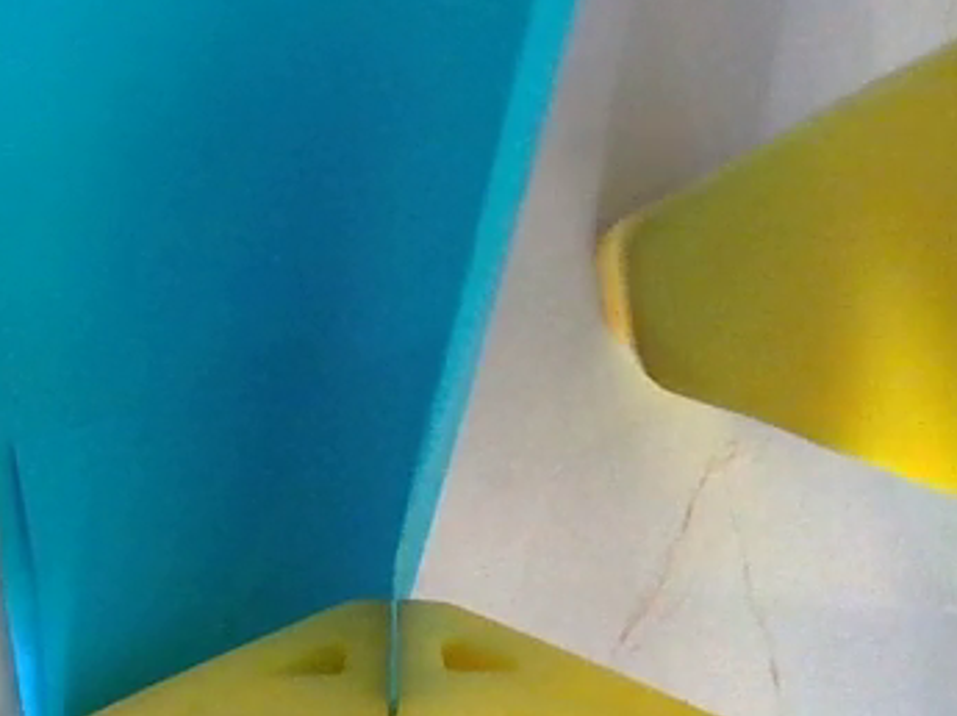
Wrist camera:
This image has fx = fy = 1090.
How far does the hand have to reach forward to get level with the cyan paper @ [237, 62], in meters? 0.030 meters or so.
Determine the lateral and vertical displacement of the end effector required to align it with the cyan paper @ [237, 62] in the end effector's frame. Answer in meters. Move the gripper 0.015 meters left and 0.044 meters up.
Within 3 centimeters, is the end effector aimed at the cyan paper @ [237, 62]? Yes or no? No.
